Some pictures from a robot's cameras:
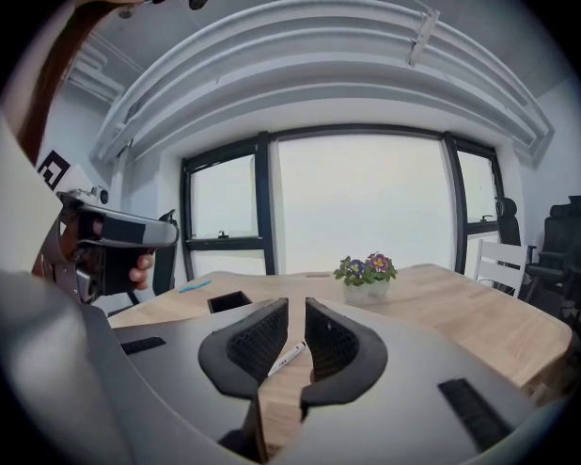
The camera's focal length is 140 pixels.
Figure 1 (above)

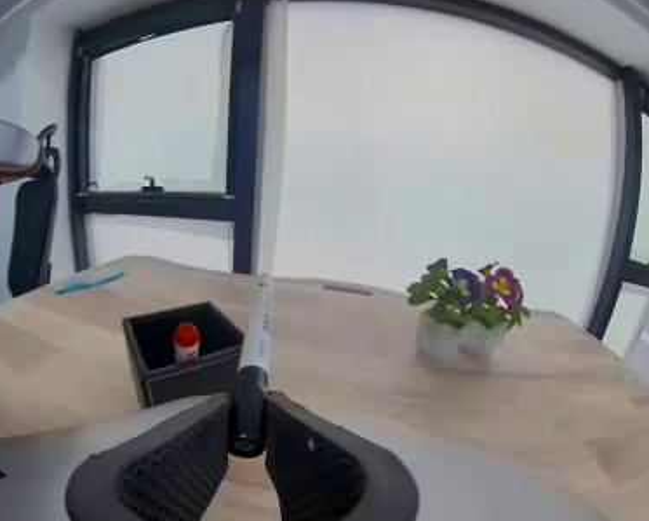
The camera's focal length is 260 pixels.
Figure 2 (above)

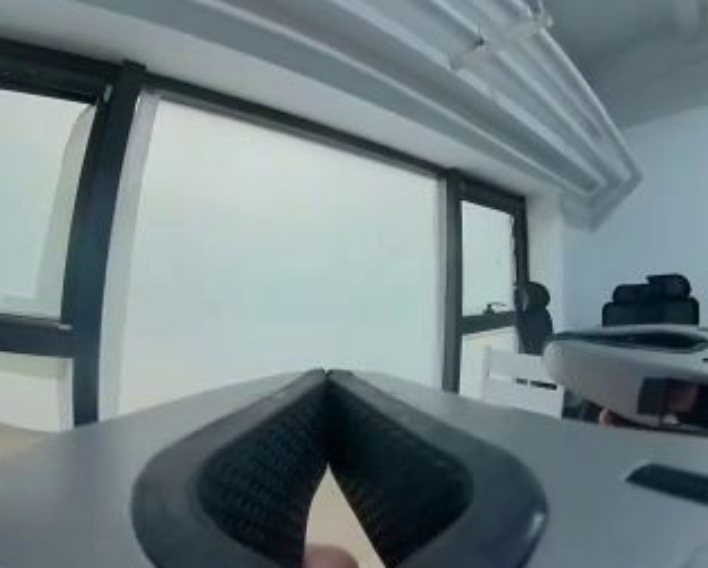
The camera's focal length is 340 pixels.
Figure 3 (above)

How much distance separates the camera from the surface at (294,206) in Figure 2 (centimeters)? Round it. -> 98 centimetres
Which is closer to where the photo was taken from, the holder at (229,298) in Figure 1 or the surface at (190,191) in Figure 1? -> The holder at (229,298) in Figure 1
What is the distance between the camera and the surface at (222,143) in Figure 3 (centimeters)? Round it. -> 111 centimetres
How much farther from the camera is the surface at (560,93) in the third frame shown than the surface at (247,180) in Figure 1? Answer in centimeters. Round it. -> 23 centimetres
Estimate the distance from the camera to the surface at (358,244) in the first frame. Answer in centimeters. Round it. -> 100 centimetres
